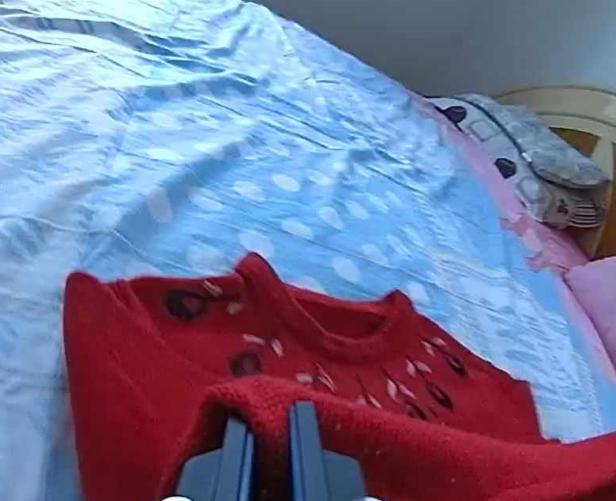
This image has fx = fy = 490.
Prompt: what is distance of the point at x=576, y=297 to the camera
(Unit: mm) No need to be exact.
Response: 859

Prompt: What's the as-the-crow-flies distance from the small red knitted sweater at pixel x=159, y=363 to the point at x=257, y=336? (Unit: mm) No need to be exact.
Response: 88

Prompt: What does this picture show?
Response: A gripper is at a red knitted sweater with a dark and pale pattern, lying on a bed with a blue and white spotted cover, with pillows and a headboard in the background.

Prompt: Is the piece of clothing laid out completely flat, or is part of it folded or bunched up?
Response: Part of it is folded or bunched up near the gripper.

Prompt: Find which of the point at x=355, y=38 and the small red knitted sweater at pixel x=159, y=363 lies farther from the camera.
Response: point at x=355, y=38

